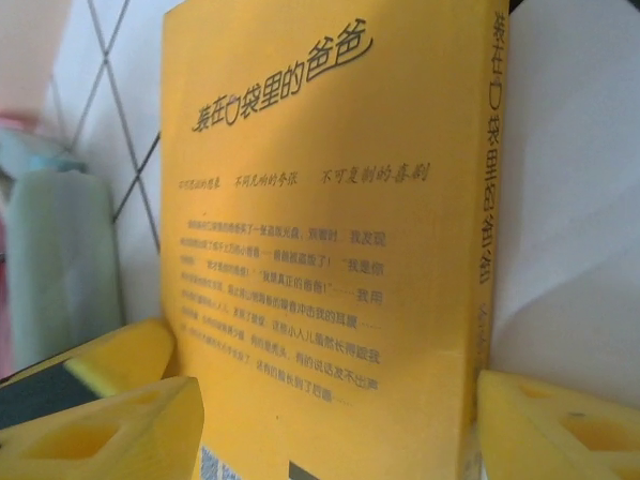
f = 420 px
What's the range from the camera to the surface at 16,329? Answer: Along the camera's viewing axis, the surface at 16,329 is 24.7 cm out.
From the camera, how far is the surface at 6,16? Answer: The z-distance from the camera to the surface at 6,16 is 36.2 cm.
How far into the scene is the surface at 51,215, counting from the camera? Answer: As far as I can tell, the surface at 51,215 is 24.2 cm from the camera.
